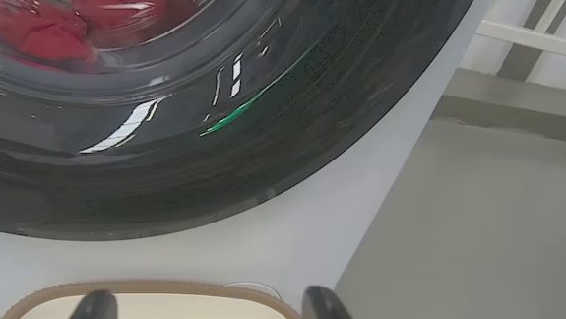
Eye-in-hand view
### Using depth, how far is the surface at (28, 151) from the cream basket at pixel (130, 287)? Answer in a sentence.
My estimate is 178 millimetres.

### Kindly provide the distance between the surface at (485, 80) and the red clothes at pixel (41, 29). Tell me briefly.
Around 1596 millimetres.

### What's the range from the camera to the red clothes at pixel (41, 29)? Tell me briefly.
About 375 millimetres.

### Camera-to-cream basket at pixel (130, 287) range? Answer in a sentence.
The cream basket at pixel (130, 287) sits about 438 millimetres away.

### Is the separation between the surface at (538, 33) and the camera under 820 millimetres? Yes or no?
No

